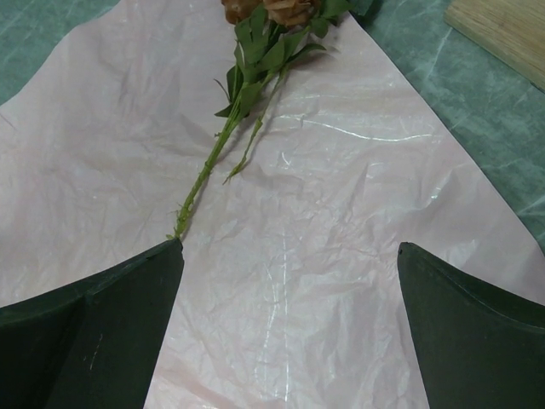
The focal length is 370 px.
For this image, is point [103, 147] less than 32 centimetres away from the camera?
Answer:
No.
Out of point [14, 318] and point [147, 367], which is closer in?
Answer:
Between point [14, 318] and point [147, 367], the one closer to the camera is point [14, 318].
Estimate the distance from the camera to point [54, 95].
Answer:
The image puts point [54, 95] at a depth of 44.3 centimetres.
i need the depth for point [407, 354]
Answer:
The depth of point [407, 354] is 26.4 centimetres.
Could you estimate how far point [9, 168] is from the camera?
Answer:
Seen from the camera, point [9, 168] lies at a depth of 46.3 centimetres.
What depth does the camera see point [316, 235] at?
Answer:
From where the picture was taken, point [316, 235] is about 30.1 centimetres away.
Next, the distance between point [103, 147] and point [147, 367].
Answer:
Point [103, 147] and point [147, 367] sit about 33.4 centimetres from each other.
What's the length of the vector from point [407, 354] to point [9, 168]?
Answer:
Point [407, 354] and point [9, 168] sit about 48.2 centimetres from each other.
